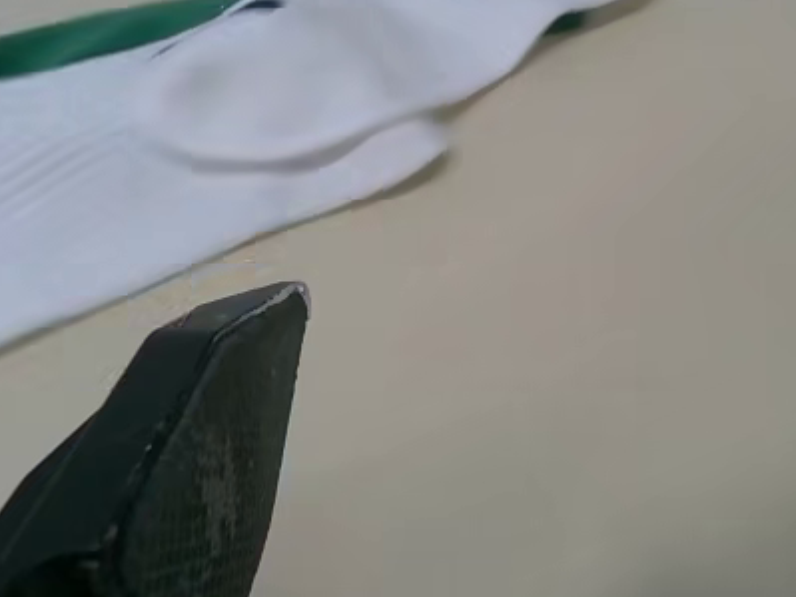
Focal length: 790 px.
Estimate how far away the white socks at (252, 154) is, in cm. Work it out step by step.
True span ≈ 6.7 cm
Endpoints: (199, 26), (282, 225)
Span in pixels = √((282 - 199)² + (225 - 26)²) = 216 px
Depth = focal length × true span / span in pixels = 790 × 6.7 / 216 = 24.5 cm
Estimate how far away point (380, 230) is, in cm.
24.3
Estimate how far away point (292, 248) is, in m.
0.236
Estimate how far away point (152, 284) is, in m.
0.217
